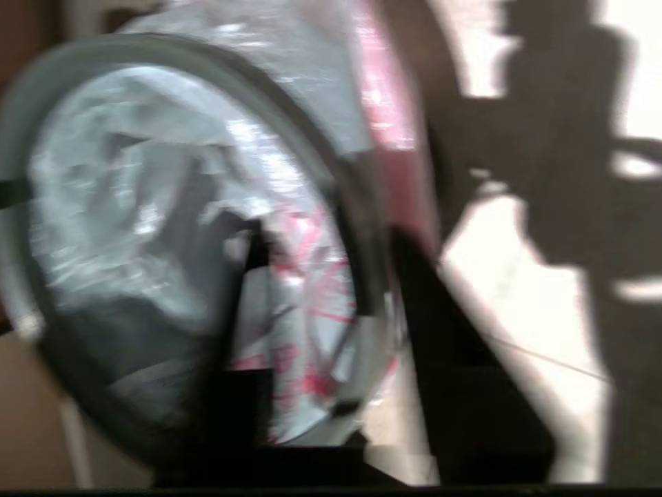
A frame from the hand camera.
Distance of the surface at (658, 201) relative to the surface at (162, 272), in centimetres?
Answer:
I'd say 37.6 centimetres.
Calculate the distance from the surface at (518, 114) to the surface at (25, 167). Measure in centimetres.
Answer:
Around 36.7 centimetres, point to point.
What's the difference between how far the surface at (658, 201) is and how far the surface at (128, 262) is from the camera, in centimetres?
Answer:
About 11.9 centimetres further away.
